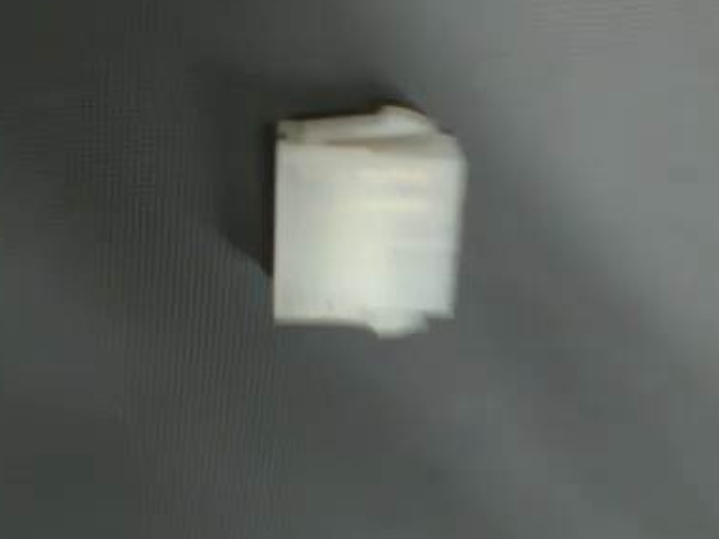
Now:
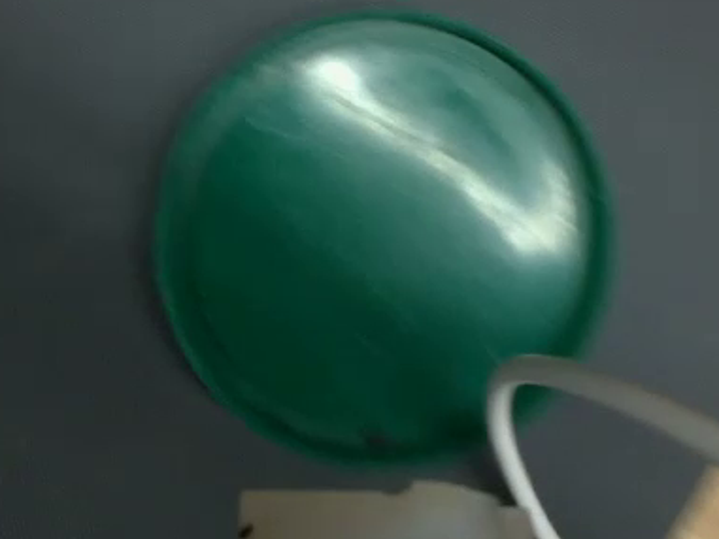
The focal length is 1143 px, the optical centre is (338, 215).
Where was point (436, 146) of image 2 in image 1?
out of view
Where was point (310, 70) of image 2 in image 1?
out of view
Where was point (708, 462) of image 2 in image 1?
out of view
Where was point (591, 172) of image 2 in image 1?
out of view
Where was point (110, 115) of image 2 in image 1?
out of view
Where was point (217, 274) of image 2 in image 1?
out of view
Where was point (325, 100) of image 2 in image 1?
out of view
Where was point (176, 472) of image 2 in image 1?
out of view
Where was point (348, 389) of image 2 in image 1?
out of view
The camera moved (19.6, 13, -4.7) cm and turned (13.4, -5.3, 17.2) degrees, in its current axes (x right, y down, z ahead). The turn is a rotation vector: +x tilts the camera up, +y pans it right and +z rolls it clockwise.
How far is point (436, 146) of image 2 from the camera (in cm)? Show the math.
Match in image 1: out of view, so can't triangulate
Depth by eye ≈ 22.2 cm
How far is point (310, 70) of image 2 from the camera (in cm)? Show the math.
Match in image 1: out of view, so can't triangulate
Depth by eye ≈ 21.9 cm
